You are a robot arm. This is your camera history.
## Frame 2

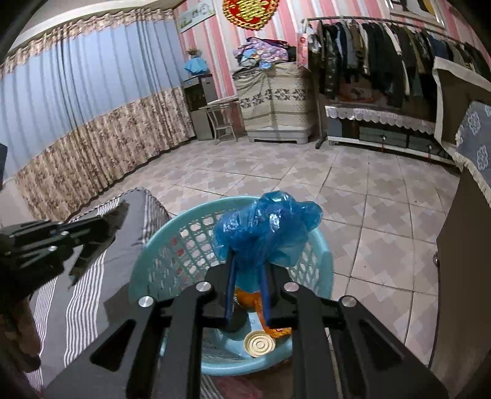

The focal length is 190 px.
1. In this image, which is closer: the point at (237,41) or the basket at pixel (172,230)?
the basket at pixel (172,230)
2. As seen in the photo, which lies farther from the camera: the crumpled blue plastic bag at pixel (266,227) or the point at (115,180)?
the point at (115,180)
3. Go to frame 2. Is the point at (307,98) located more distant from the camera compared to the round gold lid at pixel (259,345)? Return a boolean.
true
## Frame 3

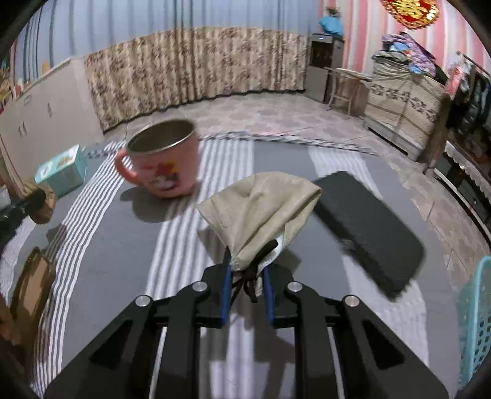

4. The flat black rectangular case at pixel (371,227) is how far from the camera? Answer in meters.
0.16 metres
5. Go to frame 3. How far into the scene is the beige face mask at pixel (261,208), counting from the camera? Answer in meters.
0.11 metres
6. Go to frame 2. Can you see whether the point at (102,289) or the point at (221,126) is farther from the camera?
the point at (221,126)
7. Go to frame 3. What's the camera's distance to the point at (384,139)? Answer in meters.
1.54 metres
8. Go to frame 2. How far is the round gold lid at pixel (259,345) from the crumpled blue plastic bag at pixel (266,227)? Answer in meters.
0.32 metres
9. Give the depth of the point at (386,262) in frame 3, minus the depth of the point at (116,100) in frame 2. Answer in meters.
-1.69 metres
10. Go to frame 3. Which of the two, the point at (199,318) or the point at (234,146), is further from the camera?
the point at (234,146)
